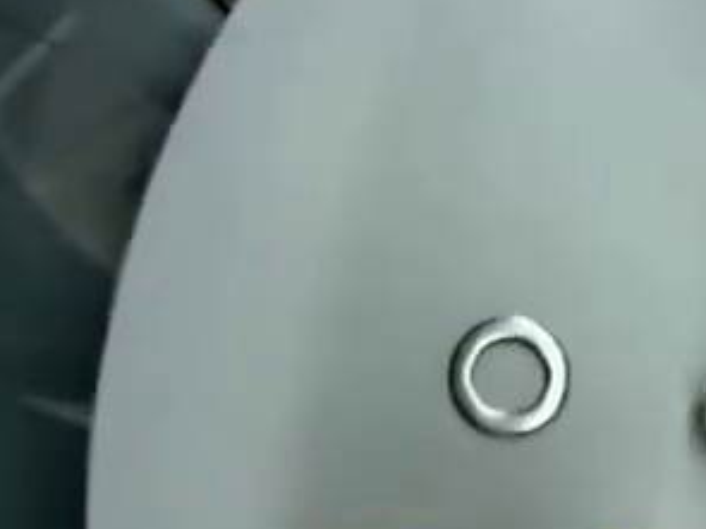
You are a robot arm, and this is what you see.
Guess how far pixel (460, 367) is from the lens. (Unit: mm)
142 millimeters

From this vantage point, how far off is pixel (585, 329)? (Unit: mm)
136 millimeters

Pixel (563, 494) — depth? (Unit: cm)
12.0 centimeters

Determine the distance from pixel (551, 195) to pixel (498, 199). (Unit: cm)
1.7 centimeters

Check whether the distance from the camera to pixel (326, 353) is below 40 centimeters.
Yes

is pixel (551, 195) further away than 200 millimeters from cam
No

